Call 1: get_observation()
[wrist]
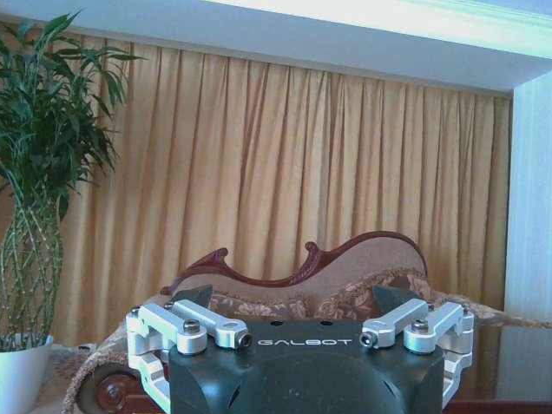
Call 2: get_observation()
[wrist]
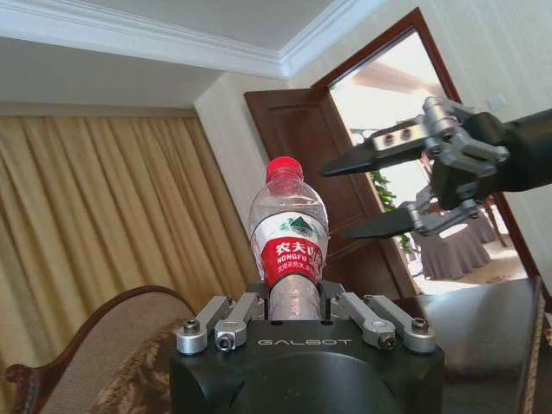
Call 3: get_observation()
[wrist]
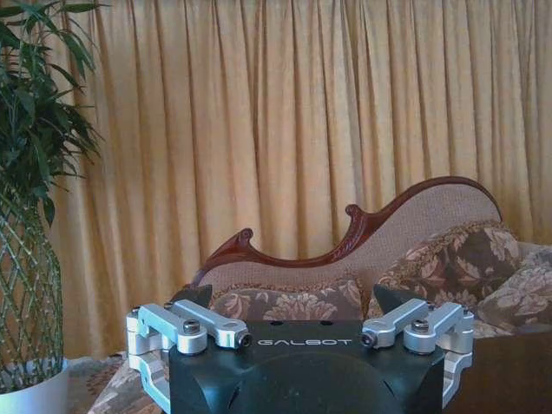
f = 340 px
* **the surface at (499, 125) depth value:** 2.4 m.
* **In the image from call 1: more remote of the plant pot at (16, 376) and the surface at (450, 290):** The surface at (450, 290).
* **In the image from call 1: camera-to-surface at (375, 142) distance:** 2.9 m.
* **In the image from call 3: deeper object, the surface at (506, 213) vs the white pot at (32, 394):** The surface at (506, 213).
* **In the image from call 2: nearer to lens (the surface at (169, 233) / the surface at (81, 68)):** The surface at (81, 68).
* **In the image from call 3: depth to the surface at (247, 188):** 2.2 m.
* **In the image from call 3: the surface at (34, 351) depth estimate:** 1.6 m.
